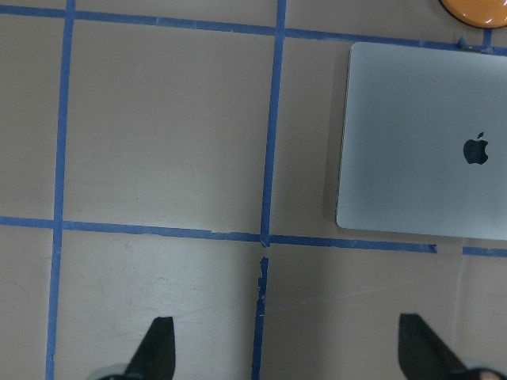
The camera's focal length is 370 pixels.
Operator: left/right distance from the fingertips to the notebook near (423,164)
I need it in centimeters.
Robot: right 18.0 centimeters
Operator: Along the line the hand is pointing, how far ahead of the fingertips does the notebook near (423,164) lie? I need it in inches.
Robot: 10.9 inches
